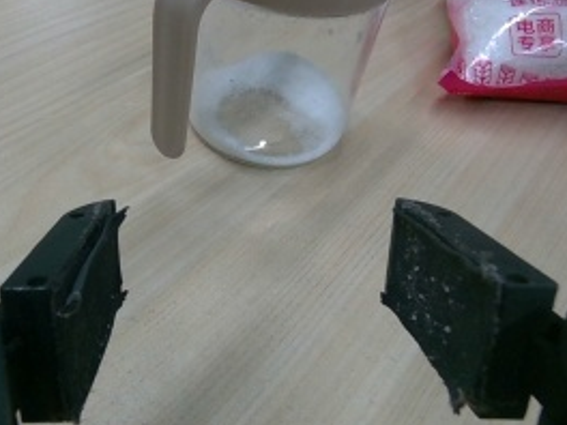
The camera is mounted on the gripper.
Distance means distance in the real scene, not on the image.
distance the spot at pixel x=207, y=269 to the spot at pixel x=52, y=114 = 11.5 centimetres.
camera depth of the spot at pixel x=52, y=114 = 21.2 centimetres.
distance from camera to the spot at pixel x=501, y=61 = 26.1 centimetres.
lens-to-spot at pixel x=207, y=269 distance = 17.2 centimetres.
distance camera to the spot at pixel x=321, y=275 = 18.1 centimetres.
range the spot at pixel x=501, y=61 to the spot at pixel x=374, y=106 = 6.9 centimetres.
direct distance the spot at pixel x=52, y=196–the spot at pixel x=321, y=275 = 11.2 centimetres.
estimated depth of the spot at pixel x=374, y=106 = 26.3 centimetres.
